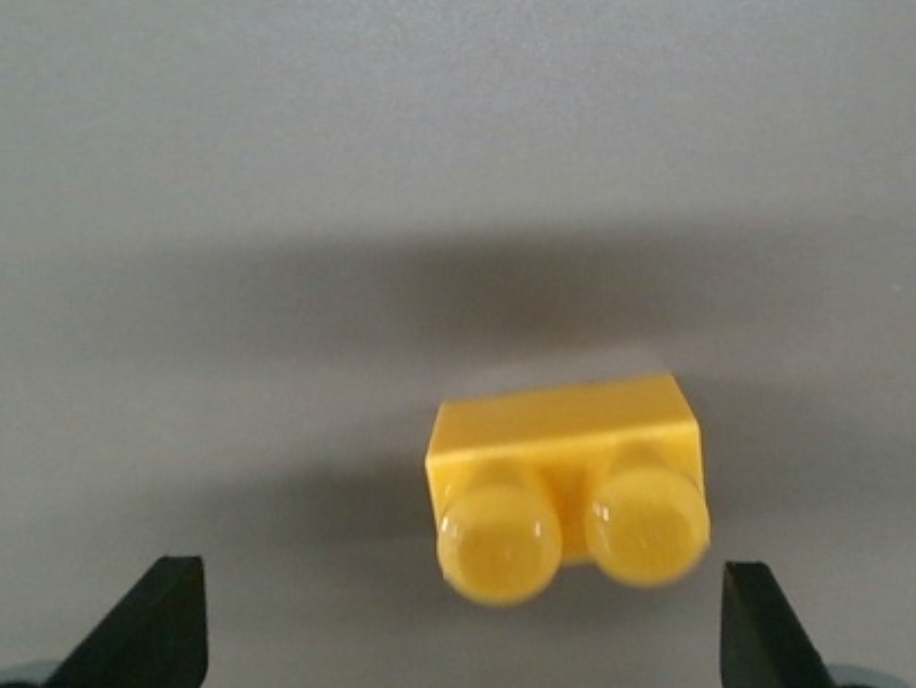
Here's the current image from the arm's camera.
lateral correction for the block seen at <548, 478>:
right
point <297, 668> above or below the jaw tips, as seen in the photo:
below
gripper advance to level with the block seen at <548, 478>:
4cm
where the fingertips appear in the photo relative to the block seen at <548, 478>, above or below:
below
